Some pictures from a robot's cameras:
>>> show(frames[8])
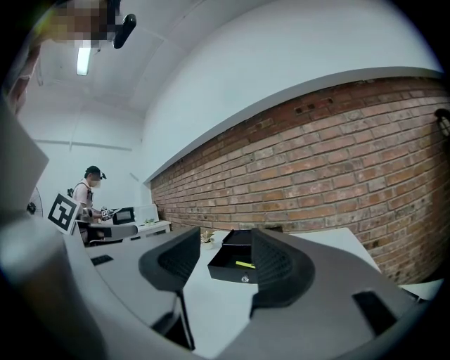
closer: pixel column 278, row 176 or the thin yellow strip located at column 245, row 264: thin yellow strip located at column 245, row 264
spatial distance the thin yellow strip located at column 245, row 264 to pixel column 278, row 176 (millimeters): 430
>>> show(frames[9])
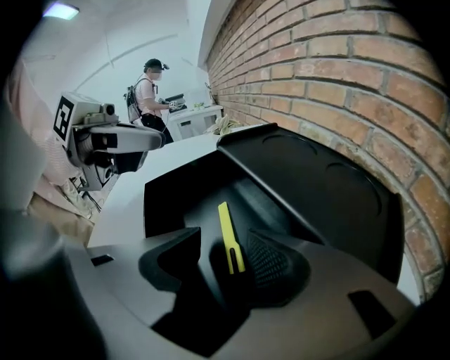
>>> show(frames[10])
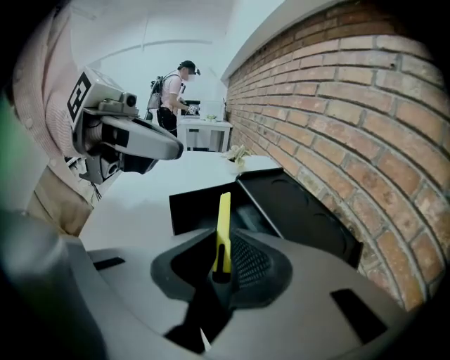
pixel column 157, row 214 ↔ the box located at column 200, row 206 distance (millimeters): 105
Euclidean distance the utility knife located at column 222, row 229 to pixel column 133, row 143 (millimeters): 134
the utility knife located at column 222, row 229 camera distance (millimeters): 111
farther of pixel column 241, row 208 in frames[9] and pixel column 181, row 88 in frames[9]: pixel column 181, row 88 in frames[9]
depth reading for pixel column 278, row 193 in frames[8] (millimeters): 520
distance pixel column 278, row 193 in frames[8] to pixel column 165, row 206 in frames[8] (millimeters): 1414
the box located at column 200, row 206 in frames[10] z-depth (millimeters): 190
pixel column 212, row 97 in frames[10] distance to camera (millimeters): 1561
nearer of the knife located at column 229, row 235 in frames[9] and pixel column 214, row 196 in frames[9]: knife located at column 229, row 235 in frames[9]
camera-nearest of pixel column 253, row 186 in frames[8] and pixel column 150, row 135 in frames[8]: pixel column 253, row 186 in frames[8]
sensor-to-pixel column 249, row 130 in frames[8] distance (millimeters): 621
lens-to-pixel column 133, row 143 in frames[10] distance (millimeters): 87
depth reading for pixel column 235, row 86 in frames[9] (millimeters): 594
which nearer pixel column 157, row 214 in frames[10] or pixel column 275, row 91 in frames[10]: pixel column 157, row 214 in frames[10]
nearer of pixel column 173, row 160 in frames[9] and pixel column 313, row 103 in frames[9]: pixel column 313, row 103 in frames[9]
